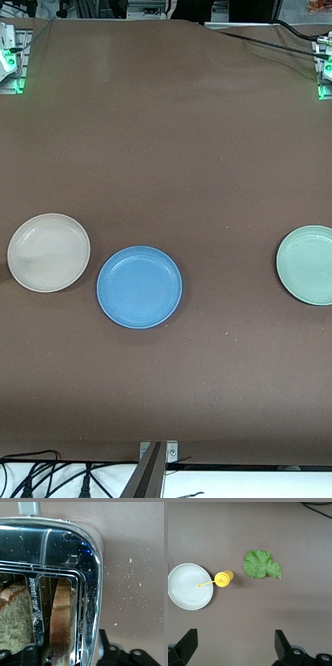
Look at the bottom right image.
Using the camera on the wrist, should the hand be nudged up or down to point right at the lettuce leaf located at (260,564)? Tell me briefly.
Up, in the camera frame.
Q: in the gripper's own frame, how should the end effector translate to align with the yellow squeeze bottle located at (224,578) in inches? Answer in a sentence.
I'd say 2.1 inches to the left and 2.0 inches up.
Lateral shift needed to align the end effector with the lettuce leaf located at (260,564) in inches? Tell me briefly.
Probably 2.9 inches to the right.
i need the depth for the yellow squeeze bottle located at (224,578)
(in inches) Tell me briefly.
16.0 inches.
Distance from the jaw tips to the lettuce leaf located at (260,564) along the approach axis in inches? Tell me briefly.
15.0 inches forward.
